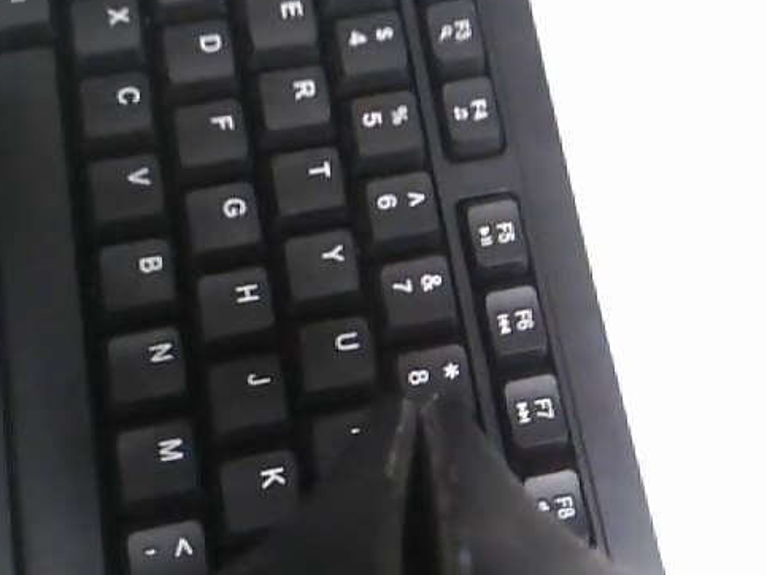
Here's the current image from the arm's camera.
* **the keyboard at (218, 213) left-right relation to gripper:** left
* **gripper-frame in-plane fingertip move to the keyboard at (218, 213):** 1.6 inches to the left / 1.1 inches up
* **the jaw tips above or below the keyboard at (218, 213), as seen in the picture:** below
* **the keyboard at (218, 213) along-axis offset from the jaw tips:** 2.3 inches
